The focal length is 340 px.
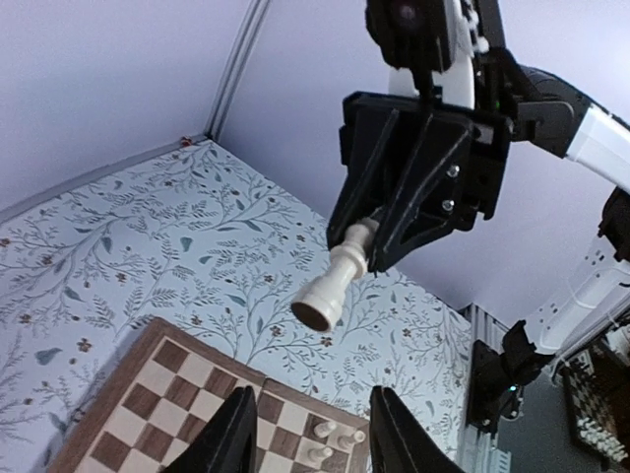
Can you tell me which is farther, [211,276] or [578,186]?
[578,186]

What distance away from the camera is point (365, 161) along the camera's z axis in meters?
0.15

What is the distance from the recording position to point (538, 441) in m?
0.45

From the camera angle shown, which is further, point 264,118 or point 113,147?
point 264,118

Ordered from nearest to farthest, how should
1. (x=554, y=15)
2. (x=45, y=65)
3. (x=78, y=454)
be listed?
(x=78, y=454)
(x=45, y=65)
(x=554, y=15)

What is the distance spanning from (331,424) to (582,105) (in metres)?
0.38

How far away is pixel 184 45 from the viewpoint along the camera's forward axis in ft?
1.70

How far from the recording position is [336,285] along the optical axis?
0.12 metres

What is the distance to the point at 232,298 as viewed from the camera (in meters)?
0.44

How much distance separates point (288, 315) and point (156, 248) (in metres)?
0.21

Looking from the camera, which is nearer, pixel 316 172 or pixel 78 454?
pixel 78 454

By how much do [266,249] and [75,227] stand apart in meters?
0.30

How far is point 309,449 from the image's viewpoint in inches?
11.87

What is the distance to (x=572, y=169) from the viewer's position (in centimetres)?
50.7

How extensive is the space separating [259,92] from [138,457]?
0.69 m

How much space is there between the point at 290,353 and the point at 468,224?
309 millimetres

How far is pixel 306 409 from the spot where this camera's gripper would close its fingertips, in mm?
283

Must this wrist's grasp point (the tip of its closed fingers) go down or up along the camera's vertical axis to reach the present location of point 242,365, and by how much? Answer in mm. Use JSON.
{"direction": "down", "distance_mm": 96}

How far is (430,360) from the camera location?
0.51 metres

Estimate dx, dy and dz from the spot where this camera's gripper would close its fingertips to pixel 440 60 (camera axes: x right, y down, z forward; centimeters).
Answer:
(5.7, -12.9, 3.7)

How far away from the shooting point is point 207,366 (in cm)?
32.7

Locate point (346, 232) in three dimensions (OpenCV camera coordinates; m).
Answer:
(0.014, 0.000, 0.137)

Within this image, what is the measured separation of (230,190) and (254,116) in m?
0.21

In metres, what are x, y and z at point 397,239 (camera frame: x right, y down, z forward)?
(0.035, 0.003, 0.135)

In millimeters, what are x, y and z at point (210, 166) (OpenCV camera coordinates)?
(-204, -131, 642)

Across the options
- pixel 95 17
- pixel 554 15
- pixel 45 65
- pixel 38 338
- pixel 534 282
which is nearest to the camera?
pixel 38 338

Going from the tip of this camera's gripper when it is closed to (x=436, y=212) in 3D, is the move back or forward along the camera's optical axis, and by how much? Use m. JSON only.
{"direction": "forward", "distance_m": 0.078}
